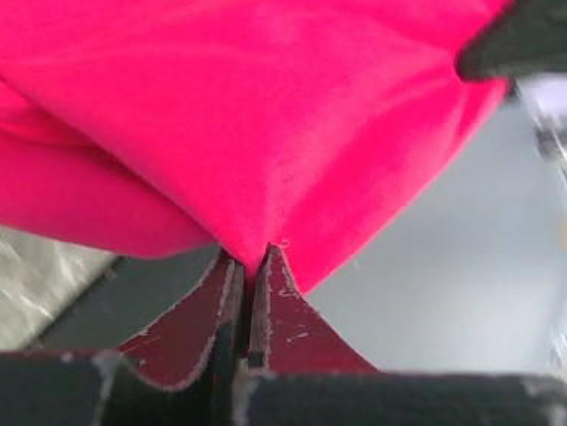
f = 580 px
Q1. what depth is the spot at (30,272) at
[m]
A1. 0.29

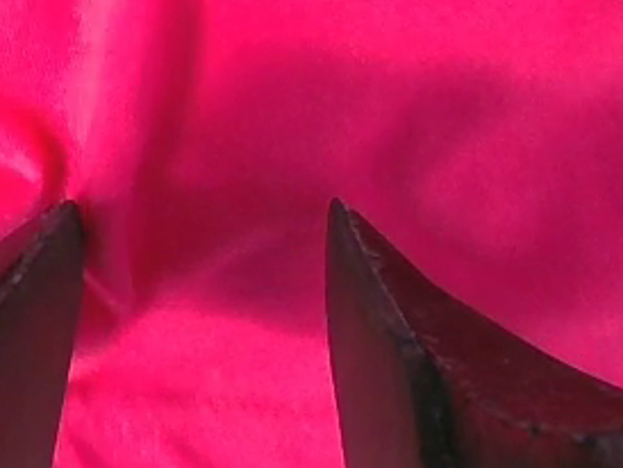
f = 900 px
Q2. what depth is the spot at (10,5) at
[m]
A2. 0.13

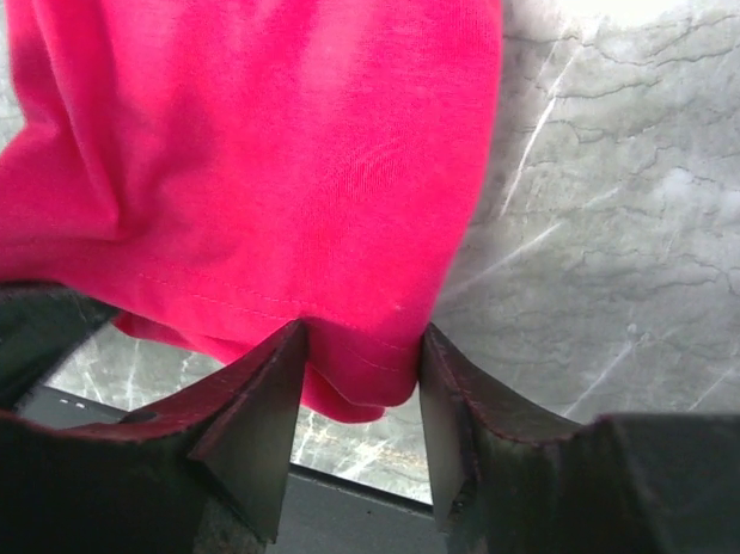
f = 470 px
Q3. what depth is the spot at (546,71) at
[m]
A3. 0.11

